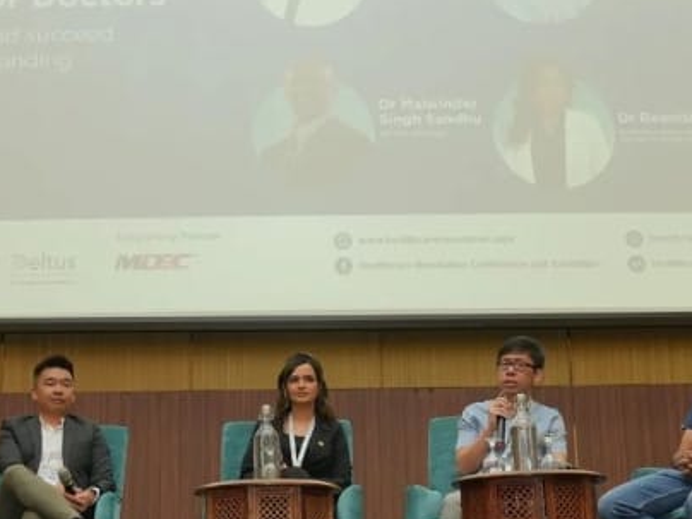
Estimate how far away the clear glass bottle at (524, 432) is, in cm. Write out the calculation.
Edges: (518, 393), (527, 472)
Actual span ≈ 21.3 cm
Span in pixels = √((527 − 518)² + (472 − 393)²) = 80 px
Focal length ≈ 1400 px
Distance = focal length × actual span ÷ span in pixels = 1400 × 21.3 ÷ 80 = 372.8 cm
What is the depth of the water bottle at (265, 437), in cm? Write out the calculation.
Edges: (266, 403), (268, 480)
Actual span ≈ 20.6 cm
Span in pixels = √((268 − 266)² + (480 − 403)²) = 77 px
Distance = focal length × actual span ÷ span in pixels = 1400 × 20.6 ÷ 77 = 374.5 cm
